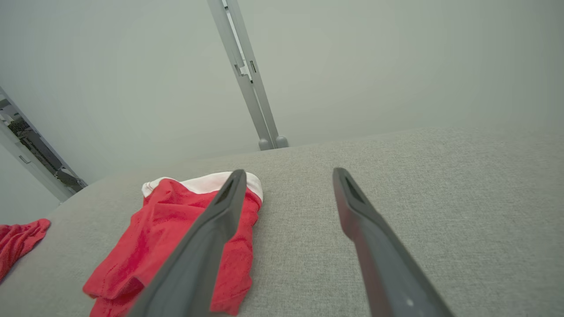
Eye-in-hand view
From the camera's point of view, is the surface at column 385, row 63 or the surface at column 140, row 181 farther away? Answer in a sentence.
It would be the surface at column 385, row 63.

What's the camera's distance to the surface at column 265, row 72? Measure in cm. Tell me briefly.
About 67.4 cm from the camera.

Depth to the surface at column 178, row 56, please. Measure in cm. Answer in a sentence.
That's 68.3 cm.

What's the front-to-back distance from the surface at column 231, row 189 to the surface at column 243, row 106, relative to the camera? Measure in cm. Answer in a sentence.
That's about 65.3 cm.

